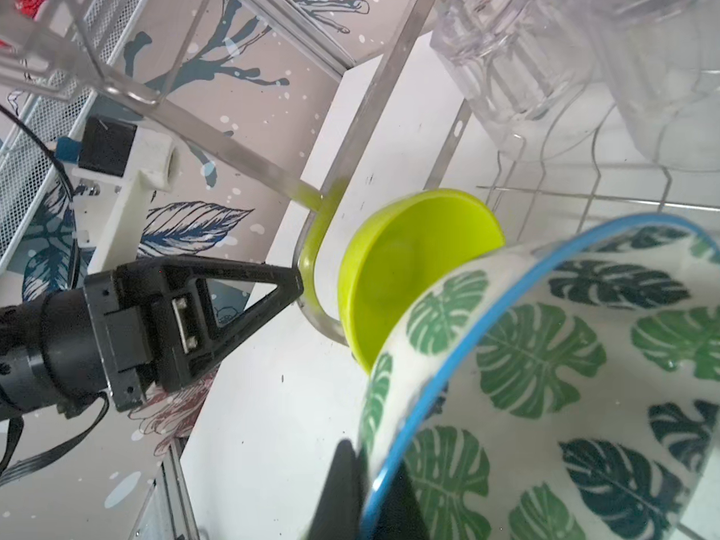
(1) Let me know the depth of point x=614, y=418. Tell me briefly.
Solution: Roughly 13.6 cm from the viewpoint.
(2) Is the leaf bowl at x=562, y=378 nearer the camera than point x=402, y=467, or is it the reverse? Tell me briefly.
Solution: Point x=402, y=467 is nearer.
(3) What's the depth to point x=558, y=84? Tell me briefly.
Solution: Maybe 21.8 cm.
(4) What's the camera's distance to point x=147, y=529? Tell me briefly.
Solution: 65.7 cm, roughly.
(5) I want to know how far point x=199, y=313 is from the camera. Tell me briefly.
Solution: Approximately 22.2 cm.
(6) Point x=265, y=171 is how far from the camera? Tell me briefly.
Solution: Its depth is about 21.7 cm.
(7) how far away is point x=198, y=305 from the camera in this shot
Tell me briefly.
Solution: 22.2 cm.
